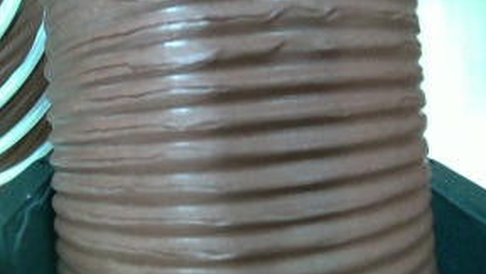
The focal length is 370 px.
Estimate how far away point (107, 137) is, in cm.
6.0
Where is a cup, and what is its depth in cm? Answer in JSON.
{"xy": [235, 144], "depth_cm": 5.3}
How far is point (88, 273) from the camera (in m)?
0.065
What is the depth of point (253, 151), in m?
0.053
